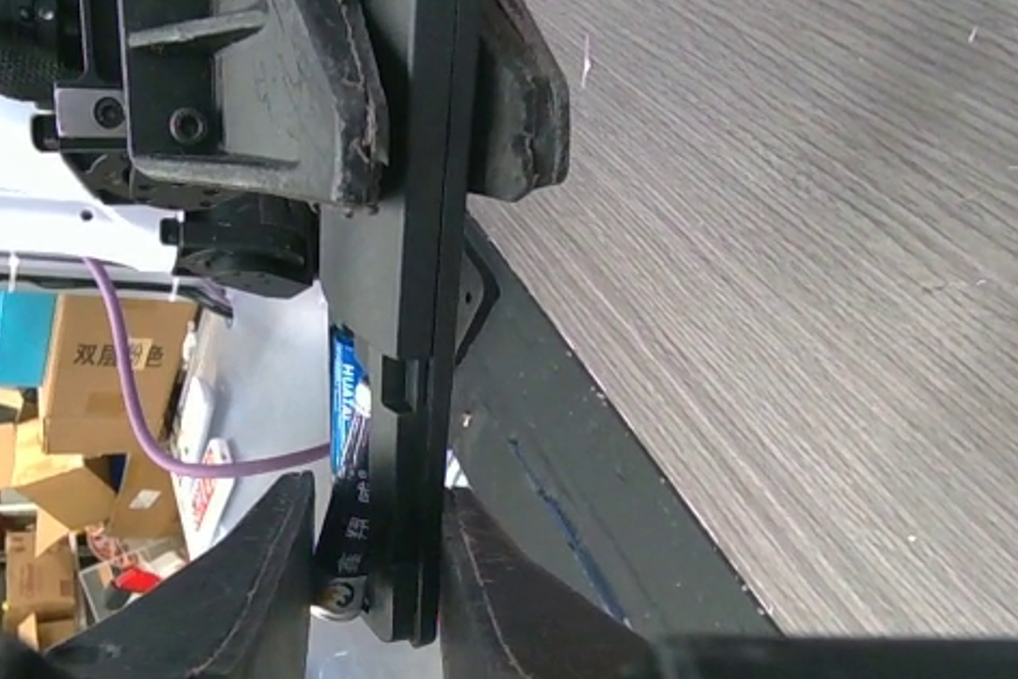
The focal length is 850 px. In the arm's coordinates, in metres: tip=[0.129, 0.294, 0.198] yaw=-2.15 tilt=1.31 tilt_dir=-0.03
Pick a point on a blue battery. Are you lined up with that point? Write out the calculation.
Blue battery: at (352, 445)
Where the gripper would land if lowered vertically: (962, 489)
Error right in the image: about 0.013 m, ignoring height (the point only appears left of the landing spot because of the viewpoint)
Error up in the image: about 0.007 m
Image right, in the arm's axes = (cos(yaw), sin(yaw)) = (cos(-2.15), sin(-2.15)) = (-0.547, -0.837)
Image up, in the arm's axes = (-sin(yaw), cos(yaw)) = (0.837, -0.547)
Move = error right * image right + error up * image up = 0.013 * (-0.547, -0.837) + 0.007 * (0.837, -0.547) = (-0.001, -0.015) m
Goal = tip + move = (0.129, 0.294) + (-0.001, -0.015) = (0.128, 0.279) m
Length of the move = sqrt((-0.001)^2 + (-0.015)^2) = 0.015 m
Lined up (within 0.02 m)? 0.015 < 0.02, so yes
